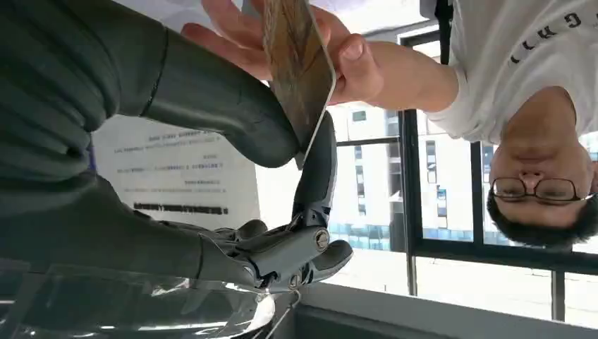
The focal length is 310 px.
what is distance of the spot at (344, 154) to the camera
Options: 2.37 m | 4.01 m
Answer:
4.01 m
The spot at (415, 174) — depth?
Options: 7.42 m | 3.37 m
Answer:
3.37 m
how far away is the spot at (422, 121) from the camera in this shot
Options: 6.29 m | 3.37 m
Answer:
3.37 m
